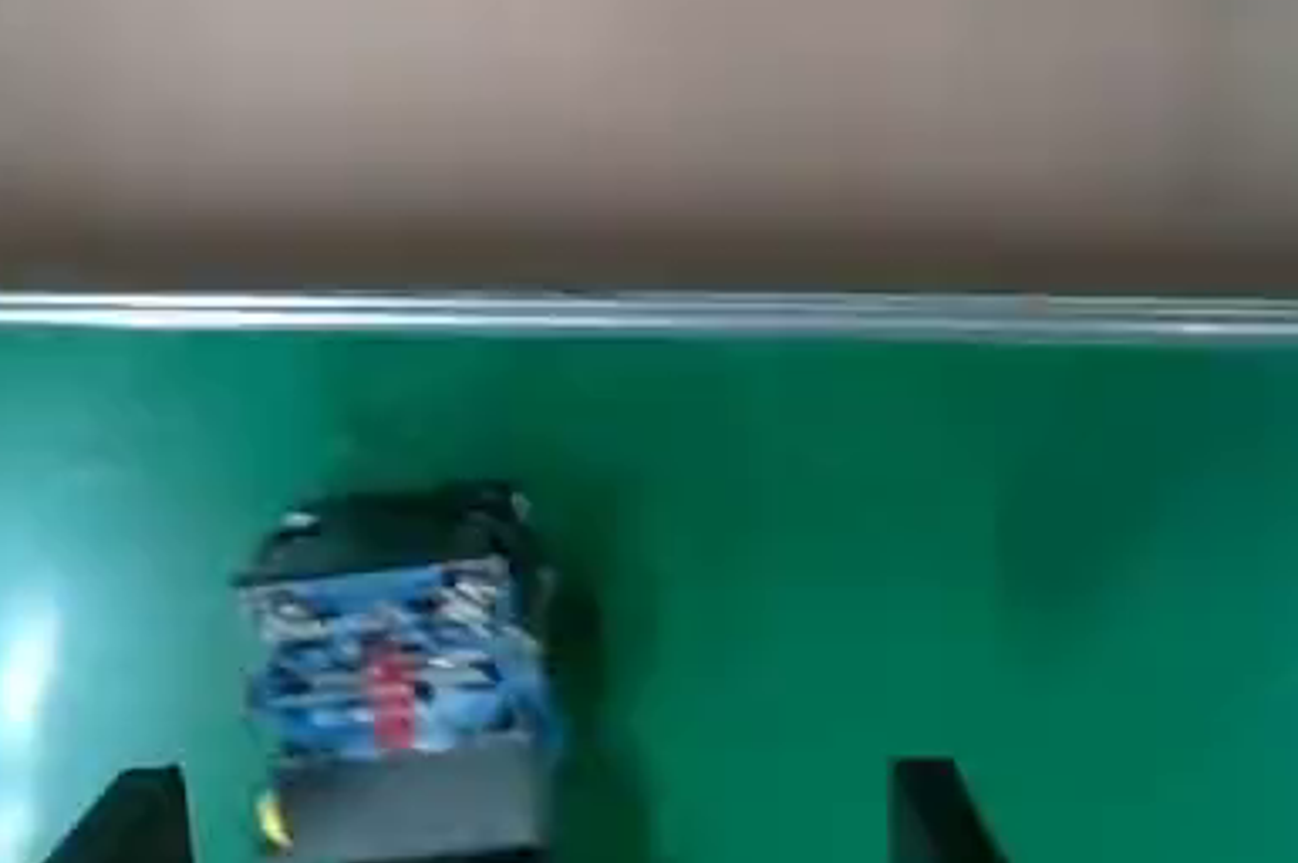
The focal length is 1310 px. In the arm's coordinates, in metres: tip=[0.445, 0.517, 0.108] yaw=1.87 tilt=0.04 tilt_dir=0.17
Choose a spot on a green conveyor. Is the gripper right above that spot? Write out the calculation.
Green conveyor: pixel (1222, 557)
Spot straight below the gripper: (555, 734)
Error right in the image ≈ 0.096 m
Error up in the image ≈ 0.014 m
Image right, in the arm's axes = (cos(yaw), sin(yaw)) = (cos(1.87), sin(1.87)) = (-0.295, 0.956)
Image up, in the arm's axes = (-sin(yaw), cos(yaw)) = (-0.956, -0.295)
Move = error right * image right + error up * image up = 0.096 * (-0.295, 0.956) + 0.014 * (-0.956, -0.295) = (-0.042, 0.088) m
Goal = tip + move = (0.445, 0.517) + (-0.042, 0.088) = (0.403, 0.605) m
Length of the move = sqrt((-0.042)^2 + 0.088^2) = 0.098 m
Lined up (within 0.02 m)? 0.098 >= 0.02, so no
